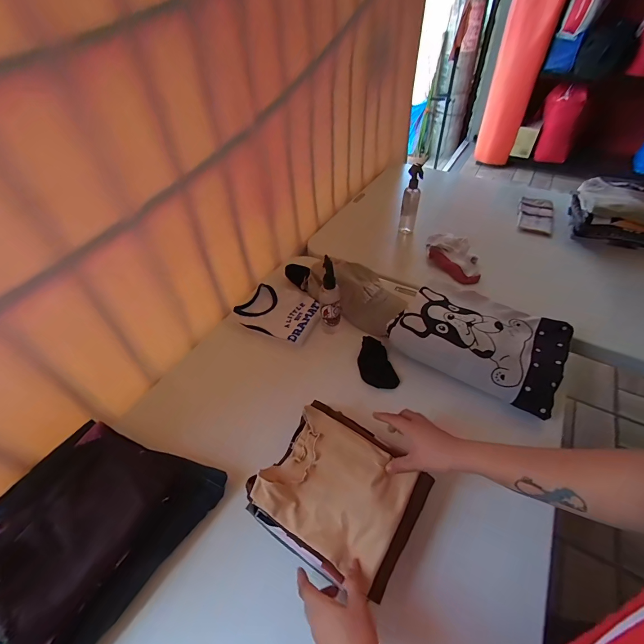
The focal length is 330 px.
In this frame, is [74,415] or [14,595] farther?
[74,415]

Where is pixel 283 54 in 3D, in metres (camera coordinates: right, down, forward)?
(-0.081, -0.560, 0.697)

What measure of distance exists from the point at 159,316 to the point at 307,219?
0.574 m

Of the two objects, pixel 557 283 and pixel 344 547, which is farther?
pixel 557 283

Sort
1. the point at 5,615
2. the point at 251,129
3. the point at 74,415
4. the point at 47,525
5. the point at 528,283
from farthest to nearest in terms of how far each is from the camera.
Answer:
1. the point at 528,283
2. the point at 251,129
3. the point at 74,415
4. the point at 47,525
5. the point at 5,615

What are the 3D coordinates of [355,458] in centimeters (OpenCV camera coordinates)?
(5.3, 21.4, 52.2)

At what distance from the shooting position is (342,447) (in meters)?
0.535

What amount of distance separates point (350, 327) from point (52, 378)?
0.567 meters

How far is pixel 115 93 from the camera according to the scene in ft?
1.543

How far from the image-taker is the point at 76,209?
473 millimetres

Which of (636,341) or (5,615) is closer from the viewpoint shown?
(5,615)

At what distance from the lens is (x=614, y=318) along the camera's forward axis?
1.145 meters

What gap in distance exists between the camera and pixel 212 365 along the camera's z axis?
0.737 metres

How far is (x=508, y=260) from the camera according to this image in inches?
45.26

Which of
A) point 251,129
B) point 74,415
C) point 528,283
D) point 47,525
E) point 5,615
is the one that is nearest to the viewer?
point 5,615

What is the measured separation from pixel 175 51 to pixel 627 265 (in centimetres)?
128.2

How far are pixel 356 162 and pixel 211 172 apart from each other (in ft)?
2.468

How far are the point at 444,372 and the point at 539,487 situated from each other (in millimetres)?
305

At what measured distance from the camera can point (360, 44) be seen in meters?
0.948

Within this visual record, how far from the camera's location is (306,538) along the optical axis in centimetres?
45.5

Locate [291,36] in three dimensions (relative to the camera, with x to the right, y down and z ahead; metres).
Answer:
(-0.064, -0.602, 0.702)

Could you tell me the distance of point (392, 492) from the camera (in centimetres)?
48.2

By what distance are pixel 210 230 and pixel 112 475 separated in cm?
49.4
